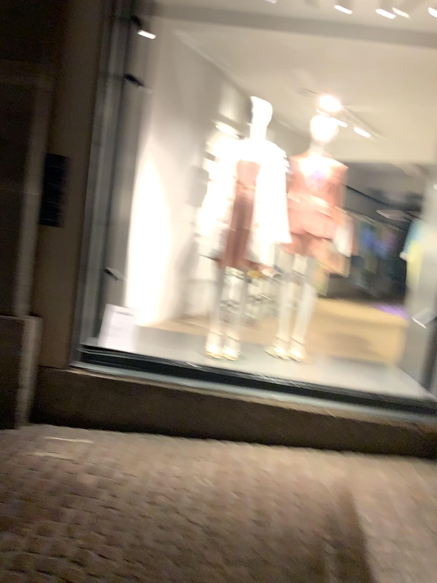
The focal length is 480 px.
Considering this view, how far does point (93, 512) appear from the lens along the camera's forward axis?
7.39ft

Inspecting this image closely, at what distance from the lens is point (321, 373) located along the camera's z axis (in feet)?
12.0

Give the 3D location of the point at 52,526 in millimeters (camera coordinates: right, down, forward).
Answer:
(-727, 1060, 2125)

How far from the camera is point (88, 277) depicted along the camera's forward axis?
10.3ft

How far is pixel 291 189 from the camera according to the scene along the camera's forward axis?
3486 mm

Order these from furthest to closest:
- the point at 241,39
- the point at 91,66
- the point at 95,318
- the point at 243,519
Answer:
the point at 241,39, the point at 95,318, the point at 91,66, the point at 243,519

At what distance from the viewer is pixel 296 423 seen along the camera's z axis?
3.10m

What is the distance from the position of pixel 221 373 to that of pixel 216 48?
119 inches

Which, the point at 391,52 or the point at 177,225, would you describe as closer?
the point at 177,225

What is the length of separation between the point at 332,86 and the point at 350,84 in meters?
0.20

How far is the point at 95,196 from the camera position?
3098mm

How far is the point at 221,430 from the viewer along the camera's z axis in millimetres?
3113

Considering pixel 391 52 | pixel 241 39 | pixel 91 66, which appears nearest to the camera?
pixel 91 66

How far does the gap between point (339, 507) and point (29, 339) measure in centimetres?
213

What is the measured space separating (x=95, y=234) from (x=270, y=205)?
1234 millimetres

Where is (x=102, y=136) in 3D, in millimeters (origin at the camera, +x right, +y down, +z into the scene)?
(-745, -959, 3123)

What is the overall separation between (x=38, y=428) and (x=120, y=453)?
25.4 inches

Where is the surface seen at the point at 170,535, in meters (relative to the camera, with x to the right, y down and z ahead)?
(-0.21, 1.11, 2.15)

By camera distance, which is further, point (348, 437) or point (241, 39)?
point (241, 39)

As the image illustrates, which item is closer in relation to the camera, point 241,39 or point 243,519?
point 243,519

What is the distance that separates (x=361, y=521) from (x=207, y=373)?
1.30m

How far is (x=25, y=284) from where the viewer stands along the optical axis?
3105mm

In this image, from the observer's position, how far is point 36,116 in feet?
9.67
